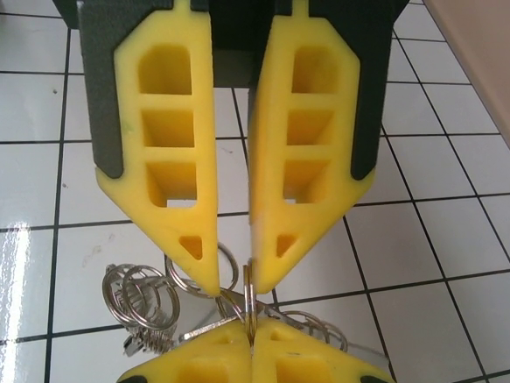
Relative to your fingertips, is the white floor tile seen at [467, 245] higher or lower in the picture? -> higher
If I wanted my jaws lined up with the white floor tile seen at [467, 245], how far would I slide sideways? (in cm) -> right: 26.3
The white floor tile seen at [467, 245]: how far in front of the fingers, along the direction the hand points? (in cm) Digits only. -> 28.3
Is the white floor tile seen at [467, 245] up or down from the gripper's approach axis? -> down
